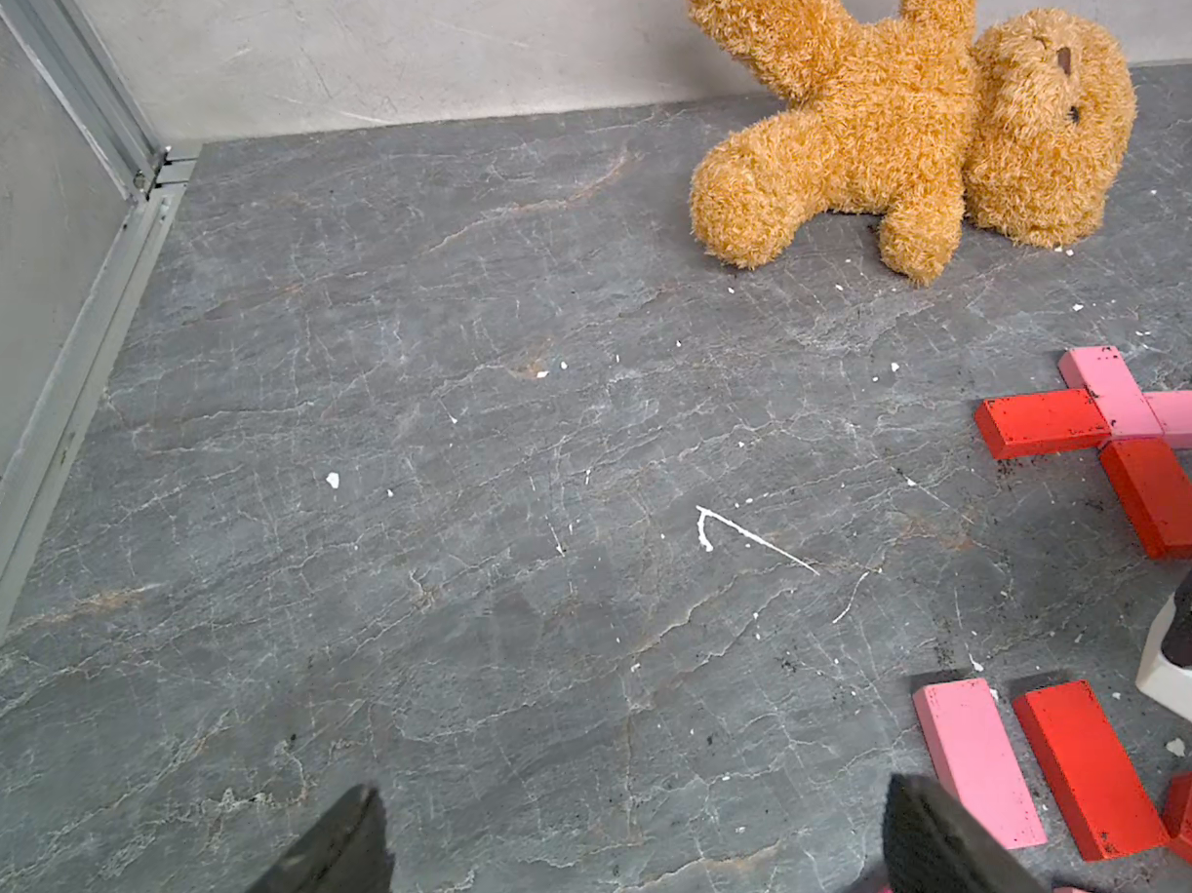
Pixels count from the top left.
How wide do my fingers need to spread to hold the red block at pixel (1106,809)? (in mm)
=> 34 millimeters
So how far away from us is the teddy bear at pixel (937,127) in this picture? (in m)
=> 0.415 meters
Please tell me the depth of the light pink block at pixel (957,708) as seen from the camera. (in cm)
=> 27.8 centimeters
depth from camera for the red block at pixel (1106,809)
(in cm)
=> 25.7 centimeters
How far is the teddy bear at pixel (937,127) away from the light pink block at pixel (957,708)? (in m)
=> 0.332 meters
